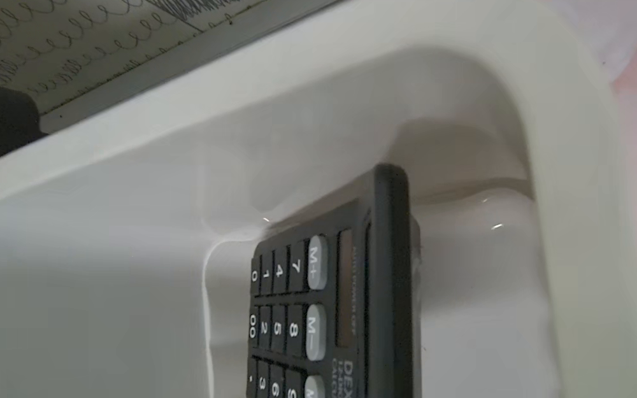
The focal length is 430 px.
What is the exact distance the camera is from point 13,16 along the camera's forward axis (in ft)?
1.089

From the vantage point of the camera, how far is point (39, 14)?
0.333m

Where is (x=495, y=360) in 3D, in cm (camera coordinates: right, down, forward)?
(8.3, 7.0, 18.3)

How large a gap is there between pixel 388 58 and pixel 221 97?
0.135 feet

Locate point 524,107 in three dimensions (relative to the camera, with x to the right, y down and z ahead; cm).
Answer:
(3.4, -1.4, 6.7)

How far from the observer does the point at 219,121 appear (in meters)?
0.110

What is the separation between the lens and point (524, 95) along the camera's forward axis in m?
0.067

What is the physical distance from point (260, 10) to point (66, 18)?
0.131 meters

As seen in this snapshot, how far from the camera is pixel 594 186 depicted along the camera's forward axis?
0.059m

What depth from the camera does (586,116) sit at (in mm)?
61

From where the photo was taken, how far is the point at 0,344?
16.7cm

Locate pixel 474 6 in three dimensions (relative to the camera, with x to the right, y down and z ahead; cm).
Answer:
(2.7, -3.0, 7.3)

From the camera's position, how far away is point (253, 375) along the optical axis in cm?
16.6

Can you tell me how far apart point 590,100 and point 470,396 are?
16.4cm

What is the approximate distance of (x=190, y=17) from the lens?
337 mm
